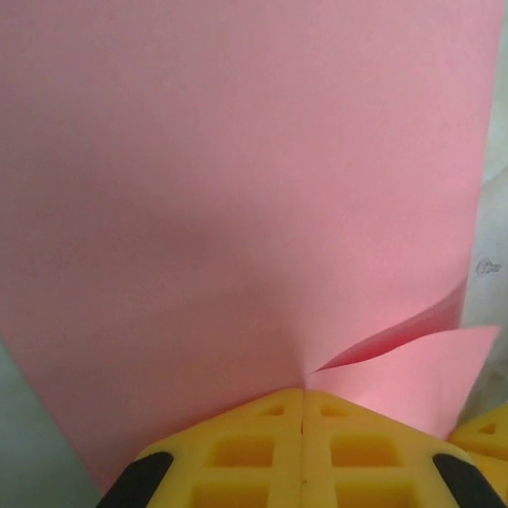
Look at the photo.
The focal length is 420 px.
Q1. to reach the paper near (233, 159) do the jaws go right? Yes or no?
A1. No

